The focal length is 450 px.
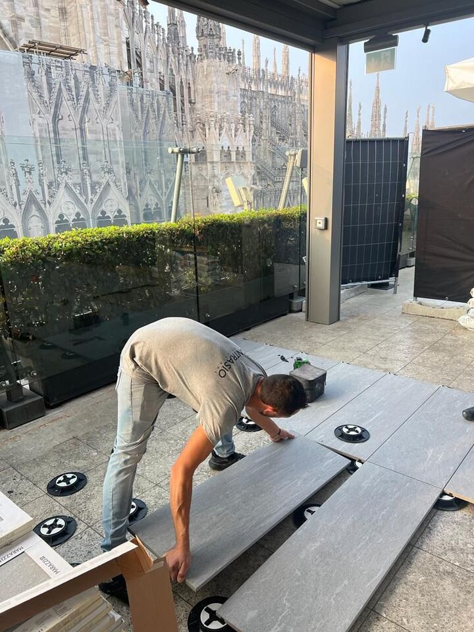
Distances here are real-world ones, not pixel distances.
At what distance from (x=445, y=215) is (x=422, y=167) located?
675 millimetres

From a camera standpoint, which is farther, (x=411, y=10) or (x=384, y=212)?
(x=384, y=212)

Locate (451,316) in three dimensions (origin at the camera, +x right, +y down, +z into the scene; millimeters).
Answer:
(2769, 13, 5855)

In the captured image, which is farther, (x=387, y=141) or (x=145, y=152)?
(x=387, y=141)

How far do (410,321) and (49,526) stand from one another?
4.85 meters

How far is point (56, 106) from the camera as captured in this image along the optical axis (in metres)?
3.66

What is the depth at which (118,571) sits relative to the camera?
1238mm

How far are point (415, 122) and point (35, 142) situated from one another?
85.3ft

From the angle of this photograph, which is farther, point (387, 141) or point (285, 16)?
point (387, 141)

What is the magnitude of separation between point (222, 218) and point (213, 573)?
3.96m

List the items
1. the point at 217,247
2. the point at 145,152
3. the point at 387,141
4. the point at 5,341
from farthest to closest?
1. the point at 387,141
2. the point at 217,247
3. the point at 145,152
4. the point at 5,341

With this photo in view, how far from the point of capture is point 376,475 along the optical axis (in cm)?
264

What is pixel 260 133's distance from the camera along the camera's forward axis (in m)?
5.68

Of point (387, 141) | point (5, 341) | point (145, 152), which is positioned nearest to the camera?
point (5, 341)

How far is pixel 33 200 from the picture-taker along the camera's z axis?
355 cm

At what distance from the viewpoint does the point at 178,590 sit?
201cm

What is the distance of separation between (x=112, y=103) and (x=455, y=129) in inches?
156

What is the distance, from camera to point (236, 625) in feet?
5.71

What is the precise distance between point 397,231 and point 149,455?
5.54 meters

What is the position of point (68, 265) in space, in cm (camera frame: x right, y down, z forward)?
(-143, -43, 385)

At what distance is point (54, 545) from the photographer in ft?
7.45

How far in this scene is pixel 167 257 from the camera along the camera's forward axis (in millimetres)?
4680

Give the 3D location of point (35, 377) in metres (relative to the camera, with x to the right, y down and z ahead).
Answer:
(-1.66, 0.51, 3.74)
